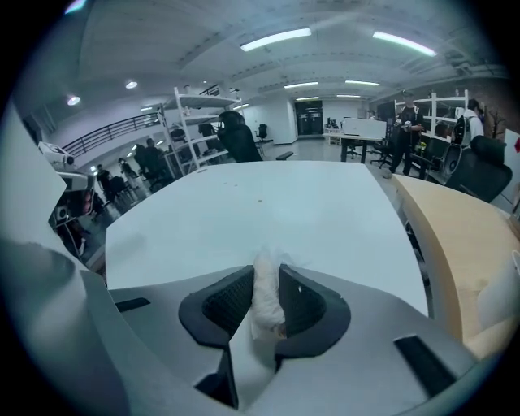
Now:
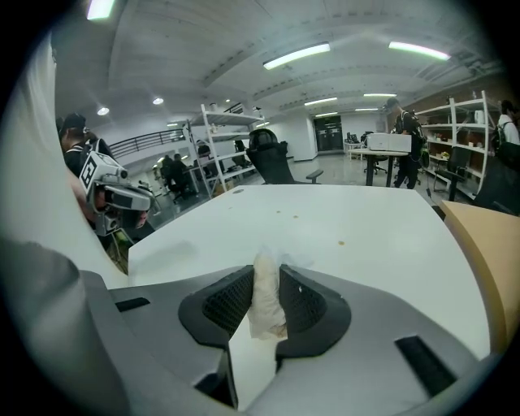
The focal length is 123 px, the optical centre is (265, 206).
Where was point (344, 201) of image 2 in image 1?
[282, 172]
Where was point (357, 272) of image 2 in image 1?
[260, 219]
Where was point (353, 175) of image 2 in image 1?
[330, 159]
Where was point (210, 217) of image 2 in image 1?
[172, 193]
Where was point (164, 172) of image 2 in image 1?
[138, 160]
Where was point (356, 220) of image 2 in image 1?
[283, 184]
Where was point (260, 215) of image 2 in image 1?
[209, 187]
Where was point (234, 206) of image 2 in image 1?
[193, 183]
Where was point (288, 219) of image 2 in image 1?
[228, 187]
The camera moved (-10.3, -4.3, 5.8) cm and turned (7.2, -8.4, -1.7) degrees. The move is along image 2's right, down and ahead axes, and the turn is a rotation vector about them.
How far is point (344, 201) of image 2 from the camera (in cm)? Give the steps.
In image 1: (282, 172)
Lens distortion: too large to triangulate
Estimated depth ~ 29.5 cm
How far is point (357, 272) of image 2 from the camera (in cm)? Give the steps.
In image 1: (260, 219)
Lens distortion: too large to triangulate
Estimated depth ~ 12.8 cm
